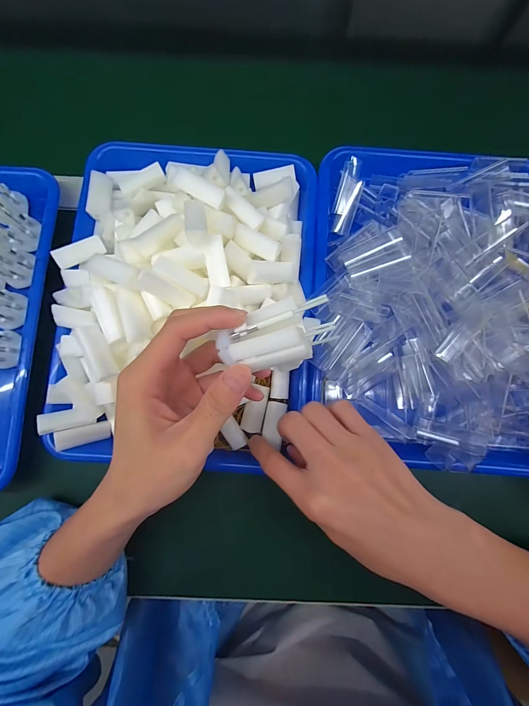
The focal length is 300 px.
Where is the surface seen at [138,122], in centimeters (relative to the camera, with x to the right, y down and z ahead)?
(-38.9, -71.3, 92.7)

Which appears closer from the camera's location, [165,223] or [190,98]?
[165,223]

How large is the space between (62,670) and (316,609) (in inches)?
10.46

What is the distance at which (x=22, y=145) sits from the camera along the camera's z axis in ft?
2.682

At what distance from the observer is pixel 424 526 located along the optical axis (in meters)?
0.195

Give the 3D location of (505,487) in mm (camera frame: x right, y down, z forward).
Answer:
(281, 157, 350)

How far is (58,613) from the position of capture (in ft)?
0.713

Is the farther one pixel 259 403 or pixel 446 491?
pixel 446 491

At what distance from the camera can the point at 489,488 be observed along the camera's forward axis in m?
0.362

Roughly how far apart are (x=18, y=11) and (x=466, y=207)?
1.086m

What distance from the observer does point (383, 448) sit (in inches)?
8.78

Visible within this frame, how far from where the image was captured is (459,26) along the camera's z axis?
108.9 centimetres

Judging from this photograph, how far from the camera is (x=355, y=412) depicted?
23.6cm

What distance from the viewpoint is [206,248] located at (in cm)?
25.6

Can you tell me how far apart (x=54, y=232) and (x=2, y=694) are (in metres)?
0.392

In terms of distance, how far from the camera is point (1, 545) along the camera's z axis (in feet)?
0.782

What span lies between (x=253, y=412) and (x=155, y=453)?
0.405 ft

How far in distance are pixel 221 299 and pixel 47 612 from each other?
26.0 cm

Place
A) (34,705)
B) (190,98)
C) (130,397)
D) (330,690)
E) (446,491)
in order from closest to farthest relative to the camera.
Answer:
(130,397), (34,705), (330,690), (446,491), (190,98)

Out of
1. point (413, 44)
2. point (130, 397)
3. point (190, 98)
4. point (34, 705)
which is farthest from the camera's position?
point (413, 44)

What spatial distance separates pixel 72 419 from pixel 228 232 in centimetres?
22.5

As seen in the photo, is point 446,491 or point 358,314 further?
point 446,491

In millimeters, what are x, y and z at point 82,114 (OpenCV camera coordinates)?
(-522, -686, 862)
